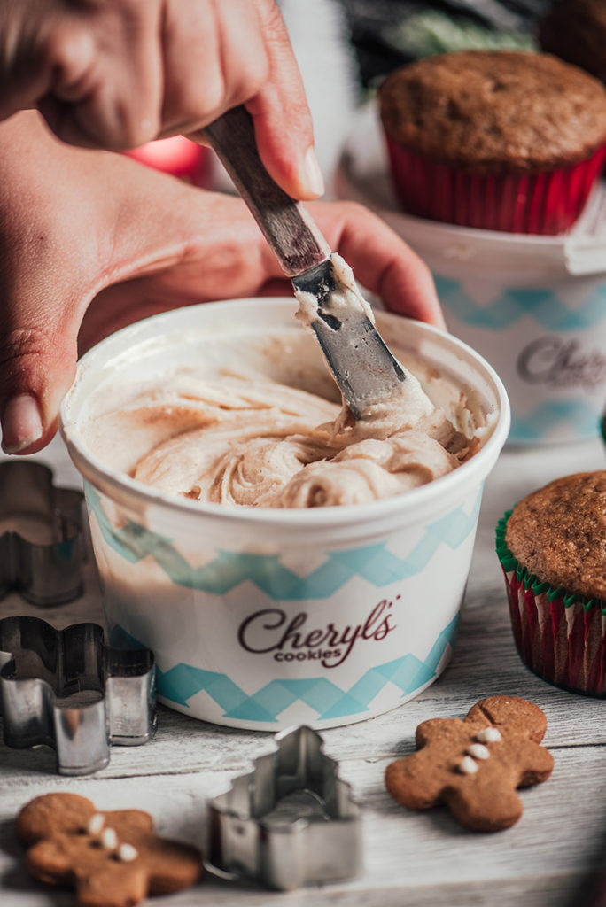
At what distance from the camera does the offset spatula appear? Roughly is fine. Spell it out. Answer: Thirty-nine centimetres.
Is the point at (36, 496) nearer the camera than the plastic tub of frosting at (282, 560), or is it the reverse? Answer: The plastic tub of frosting at (282, 560).
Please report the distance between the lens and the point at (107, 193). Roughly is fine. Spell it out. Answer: Forty-seven centimetres.
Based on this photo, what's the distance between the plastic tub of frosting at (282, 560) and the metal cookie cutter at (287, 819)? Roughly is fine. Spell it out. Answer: Six centimetres.
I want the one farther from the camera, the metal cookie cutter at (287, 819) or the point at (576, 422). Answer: The point at (576, 422).
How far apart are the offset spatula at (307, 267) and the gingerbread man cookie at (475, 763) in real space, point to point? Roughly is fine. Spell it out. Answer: Thirteen centimetres.
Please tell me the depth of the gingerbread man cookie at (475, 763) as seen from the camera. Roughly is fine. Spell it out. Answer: Thirty-seven centimetres.
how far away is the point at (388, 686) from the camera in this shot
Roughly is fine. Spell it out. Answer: Thirty-nine centimetres.
